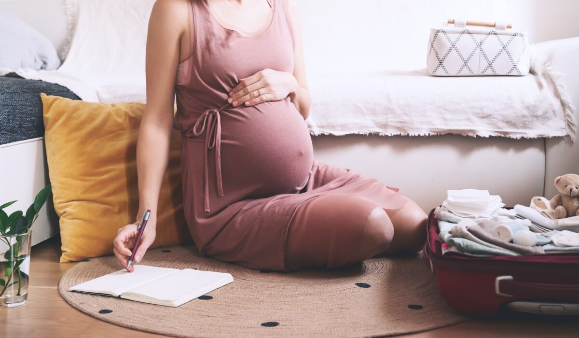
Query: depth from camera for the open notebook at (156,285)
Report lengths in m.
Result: ~1.85 m
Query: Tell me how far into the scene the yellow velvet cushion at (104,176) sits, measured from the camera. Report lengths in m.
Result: ~2.16 m
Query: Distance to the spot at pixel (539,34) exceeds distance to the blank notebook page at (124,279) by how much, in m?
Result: ~1.18 m
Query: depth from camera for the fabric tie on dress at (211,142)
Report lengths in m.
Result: ~2.02 m
